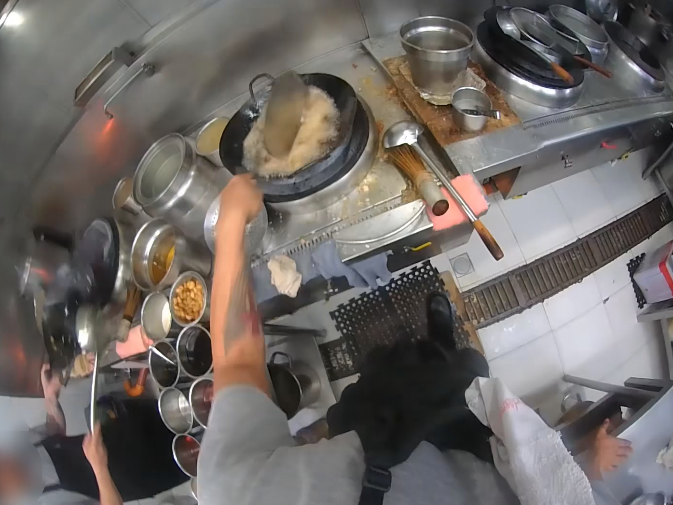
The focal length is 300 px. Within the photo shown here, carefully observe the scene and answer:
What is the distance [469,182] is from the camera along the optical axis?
72.6cm

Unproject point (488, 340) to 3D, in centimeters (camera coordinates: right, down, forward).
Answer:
(77.4, 43.5, 130.7)

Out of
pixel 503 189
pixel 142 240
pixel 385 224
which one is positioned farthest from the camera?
pixel 503 189

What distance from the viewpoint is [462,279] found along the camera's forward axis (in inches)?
55.58

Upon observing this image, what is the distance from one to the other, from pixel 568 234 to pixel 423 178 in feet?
4.079

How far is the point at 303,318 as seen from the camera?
62.92 inches

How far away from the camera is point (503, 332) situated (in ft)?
4.216

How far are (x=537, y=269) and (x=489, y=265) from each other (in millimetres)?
305

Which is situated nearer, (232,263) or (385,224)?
(232,263)

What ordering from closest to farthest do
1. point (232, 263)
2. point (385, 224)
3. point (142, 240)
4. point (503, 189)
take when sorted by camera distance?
1. point (232, 263)
2. point (385, 224)
3. point (142, 240)
4. point (503, 189)

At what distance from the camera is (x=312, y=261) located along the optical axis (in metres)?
0.786

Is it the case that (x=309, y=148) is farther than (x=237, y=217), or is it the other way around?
(x=309, y=148)

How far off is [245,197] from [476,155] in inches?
26.66

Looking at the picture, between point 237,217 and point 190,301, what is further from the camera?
point 190,301

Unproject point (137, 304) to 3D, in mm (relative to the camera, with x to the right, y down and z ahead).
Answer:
(-826, 197, 1004)

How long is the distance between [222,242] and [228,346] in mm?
155

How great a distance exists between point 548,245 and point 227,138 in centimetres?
162.2

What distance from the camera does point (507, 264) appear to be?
1.400m

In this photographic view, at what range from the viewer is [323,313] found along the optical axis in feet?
5.100

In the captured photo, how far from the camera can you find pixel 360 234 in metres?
0.756

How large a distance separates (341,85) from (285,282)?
24.93 inches

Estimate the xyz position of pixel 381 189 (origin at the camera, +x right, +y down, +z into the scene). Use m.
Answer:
(0.138, -0.193, 0.888)

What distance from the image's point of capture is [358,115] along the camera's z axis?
875mm
